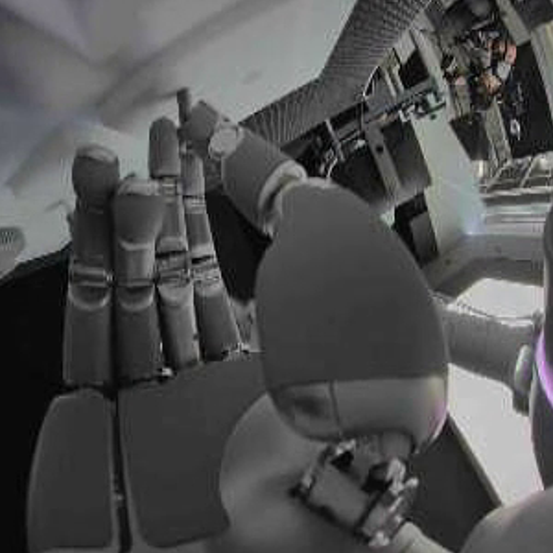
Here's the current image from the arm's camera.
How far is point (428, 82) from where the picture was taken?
936 millimeters
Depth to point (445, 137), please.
2587 millimeters
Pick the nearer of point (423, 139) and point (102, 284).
point (102, 284)
